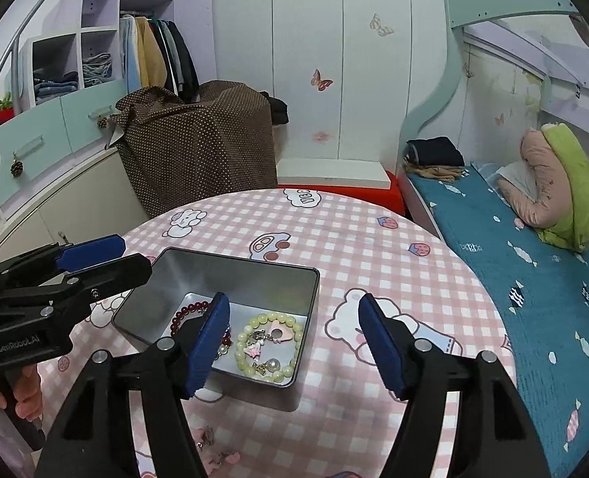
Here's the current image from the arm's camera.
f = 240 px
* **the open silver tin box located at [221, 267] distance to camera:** 20cm
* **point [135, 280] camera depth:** 11cm
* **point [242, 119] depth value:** 81cm
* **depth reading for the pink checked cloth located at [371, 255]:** 29cm
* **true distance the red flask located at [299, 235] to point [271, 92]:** not in this picture
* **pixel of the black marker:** not in view
